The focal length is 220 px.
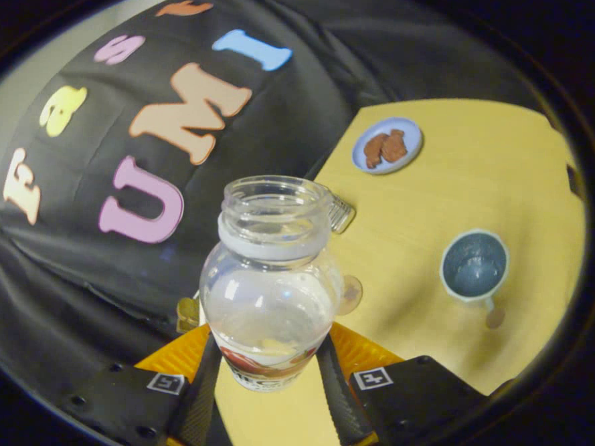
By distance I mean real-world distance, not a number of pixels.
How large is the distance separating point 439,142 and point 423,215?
0.768 feet

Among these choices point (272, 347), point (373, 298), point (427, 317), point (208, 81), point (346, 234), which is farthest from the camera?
point (208, 81)

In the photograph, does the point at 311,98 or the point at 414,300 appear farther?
the point at 311,98

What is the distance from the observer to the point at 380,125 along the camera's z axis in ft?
1.85

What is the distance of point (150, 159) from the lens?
587 mm

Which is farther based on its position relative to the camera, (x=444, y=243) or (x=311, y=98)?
(x=311, y=98)

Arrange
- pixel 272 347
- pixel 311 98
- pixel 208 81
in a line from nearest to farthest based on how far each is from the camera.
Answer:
1. pixel 272 347
2. pixel 208 81
3. pixel 311 98

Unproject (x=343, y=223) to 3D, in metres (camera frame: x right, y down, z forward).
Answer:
(0.103, 0.001, 0.483)

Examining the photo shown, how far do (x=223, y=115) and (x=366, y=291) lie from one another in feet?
2.40

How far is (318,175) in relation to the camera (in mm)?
743

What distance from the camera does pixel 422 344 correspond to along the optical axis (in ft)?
0.76

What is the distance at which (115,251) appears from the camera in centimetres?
61.3

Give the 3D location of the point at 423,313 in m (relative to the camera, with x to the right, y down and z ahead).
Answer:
(0.198, 0.150, 0.266)

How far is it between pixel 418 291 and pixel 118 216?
0.89 meters

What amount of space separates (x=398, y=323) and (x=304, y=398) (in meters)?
0.24

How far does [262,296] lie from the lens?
77 millimetres

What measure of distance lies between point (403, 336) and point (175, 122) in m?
0.88

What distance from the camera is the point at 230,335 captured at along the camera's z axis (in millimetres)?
77

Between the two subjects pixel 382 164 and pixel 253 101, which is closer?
pixel 382 164

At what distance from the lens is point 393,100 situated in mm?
758

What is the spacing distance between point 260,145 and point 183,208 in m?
0.37

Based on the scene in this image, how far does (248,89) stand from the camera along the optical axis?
0.64 meters

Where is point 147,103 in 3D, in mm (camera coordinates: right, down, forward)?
(-488, -492, 509)
